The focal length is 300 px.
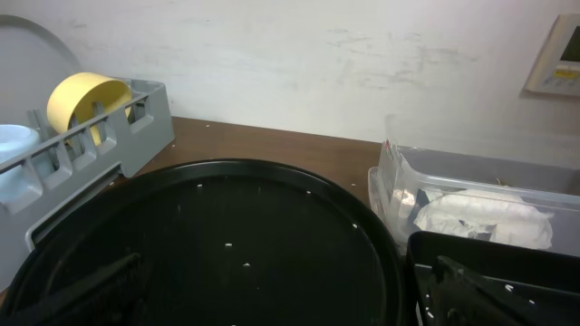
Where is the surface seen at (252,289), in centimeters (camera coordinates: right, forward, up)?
(-3.4, 28.3, -12.3)

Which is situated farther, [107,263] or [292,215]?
[292,215]

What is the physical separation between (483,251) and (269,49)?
0.473 metres

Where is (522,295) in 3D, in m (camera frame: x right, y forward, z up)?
(0.244, 0.303, -0.139)

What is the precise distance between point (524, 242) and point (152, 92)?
54.4 centimetres

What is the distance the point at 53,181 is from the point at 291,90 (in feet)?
1.382

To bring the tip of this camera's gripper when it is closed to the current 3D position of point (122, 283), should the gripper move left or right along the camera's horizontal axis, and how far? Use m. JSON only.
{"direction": "left", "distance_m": 0.046}

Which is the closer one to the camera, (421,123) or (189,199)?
(189,199)

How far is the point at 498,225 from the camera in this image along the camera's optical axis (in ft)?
1.024

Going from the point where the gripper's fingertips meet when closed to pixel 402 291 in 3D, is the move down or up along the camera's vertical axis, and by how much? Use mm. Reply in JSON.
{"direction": "down", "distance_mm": 89}

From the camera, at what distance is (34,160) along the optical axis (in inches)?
11.44

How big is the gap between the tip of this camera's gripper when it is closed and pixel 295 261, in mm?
234

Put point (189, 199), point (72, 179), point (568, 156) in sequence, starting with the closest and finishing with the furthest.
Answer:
point (72, 179)
point (189, 199)
point (568, 156)

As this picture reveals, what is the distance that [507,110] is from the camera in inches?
21.85

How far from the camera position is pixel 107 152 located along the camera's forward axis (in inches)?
15.04

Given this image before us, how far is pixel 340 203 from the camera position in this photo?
40.5 cm

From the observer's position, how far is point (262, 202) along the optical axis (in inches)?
15.86

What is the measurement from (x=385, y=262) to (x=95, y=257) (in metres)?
0.306

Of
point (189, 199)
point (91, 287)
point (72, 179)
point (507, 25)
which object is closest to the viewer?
point (91, 287)

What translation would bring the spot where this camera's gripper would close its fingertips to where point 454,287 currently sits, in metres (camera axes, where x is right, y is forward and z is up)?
(0.047, -0.014, 0.000)

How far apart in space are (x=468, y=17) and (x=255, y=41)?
1.230 feet

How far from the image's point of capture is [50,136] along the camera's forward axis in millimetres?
468

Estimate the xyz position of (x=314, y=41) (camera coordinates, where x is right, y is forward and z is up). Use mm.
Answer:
(52, 551, 227)

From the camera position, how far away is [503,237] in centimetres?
31.9

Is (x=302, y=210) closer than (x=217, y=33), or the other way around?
(x=302, y=210)

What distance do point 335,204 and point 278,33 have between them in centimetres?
34.5

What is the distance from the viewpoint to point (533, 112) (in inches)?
21.64
